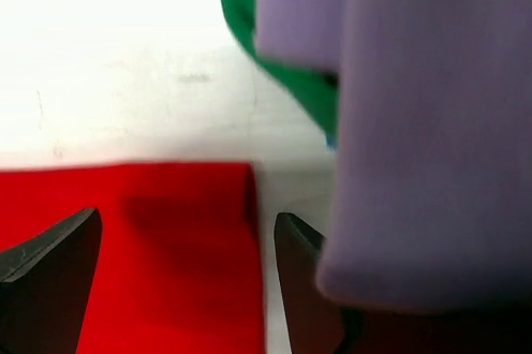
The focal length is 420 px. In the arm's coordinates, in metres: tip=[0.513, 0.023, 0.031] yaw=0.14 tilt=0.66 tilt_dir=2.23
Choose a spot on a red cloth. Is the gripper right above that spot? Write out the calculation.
Red cloth: pixel (172, 352)
Spot straight below the gripper: (200, 210)
Error right in the picture ≈ -0.014 m
Error up in the picture ≈ -0.074 m
Picture right, in the arm's axes = (cos(yaw), sin(yaw)) = (cos(0.14), sin(0.14)) = (0.990, 0.140)
Picture up, in the arm's axes = (-sin(yaw), cos(yaw)) = (-0.140, 0.990)
Move = error right × picture right + error up × picture up = -0.014 × (0.990, 0.140) + (-0.074) × (-0.140, 0.990) = (-0.003, -0.075) m
New position = tip + move = (0.513, 0.023) + (-0.003, -0.075) = (0.510, -0.052) m
Distance to move = √((-0.003)² + (-0.075)²) = 0.075 m
Lined up (within 0.02 m)? 0.075 ≥ 0.02, so no
